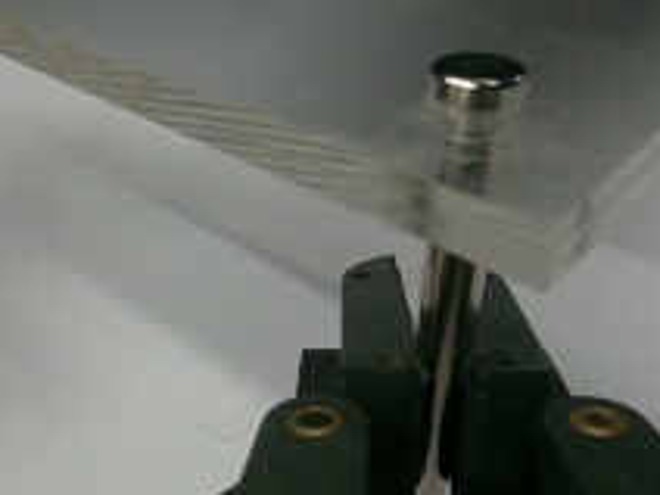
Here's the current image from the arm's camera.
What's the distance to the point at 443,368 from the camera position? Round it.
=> about 8 cm
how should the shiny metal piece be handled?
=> grip it firmly and keep it straight
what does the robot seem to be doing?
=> inserting or removing a metal pin
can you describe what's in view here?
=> a shiny metal pin with a wider round head passes through a clear plastic-looking panel near its corner. dark gripper jaws with brass-coloured rings sit around the lower part of the pin. the surface below is plain and pale, with a thin hair or fibre on it.
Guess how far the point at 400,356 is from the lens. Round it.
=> about 8 cm
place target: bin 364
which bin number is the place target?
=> the place target is bin 364.
